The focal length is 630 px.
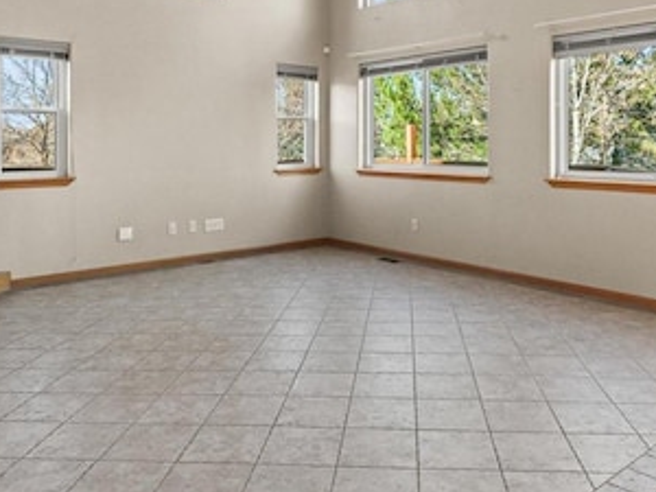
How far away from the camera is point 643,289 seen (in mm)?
4406

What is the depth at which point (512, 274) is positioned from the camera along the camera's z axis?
530cm

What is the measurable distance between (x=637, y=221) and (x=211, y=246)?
3927 millimetres

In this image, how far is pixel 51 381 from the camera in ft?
10.9

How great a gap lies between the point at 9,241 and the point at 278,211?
258cm

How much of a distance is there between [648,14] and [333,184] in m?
3.84

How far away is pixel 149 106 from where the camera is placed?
5.80 m

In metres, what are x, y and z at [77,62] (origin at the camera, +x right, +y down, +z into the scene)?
(-2.11, -1.59, 5.35)

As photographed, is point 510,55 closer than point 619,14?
No

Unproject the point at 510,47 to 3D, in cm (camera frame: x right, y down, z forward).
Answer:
(156, -170, 507)

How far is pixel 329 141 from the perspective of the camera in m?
7.08

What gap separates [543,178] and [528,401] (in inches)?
100

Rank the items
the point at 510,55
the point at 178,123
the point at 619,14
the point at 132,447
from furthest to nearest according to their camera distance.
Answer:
the point at 178,123 > the point at 510,55 > the point at 619,14 > the point at 132,447

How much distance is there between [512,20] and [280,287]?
2955mm

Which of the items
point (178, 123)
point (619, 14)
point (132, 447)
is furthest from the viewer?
point (178, 123)

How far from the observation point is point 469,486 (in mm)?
2259

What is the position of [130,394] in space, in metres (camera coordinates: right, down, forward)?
(-0.92, 0.67, 3.15)

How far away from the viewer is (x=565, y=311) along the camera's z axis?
4.36m

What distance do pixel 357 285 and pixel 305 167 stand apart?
86.0 inches

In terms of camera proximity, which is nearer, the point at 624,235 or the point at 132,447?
the point at 132,447

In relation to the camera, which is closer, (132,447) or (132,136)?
(132,447)

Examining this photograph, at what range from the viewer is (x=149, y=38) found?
5.70m

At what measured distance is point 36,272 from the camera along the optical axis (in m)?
5.40
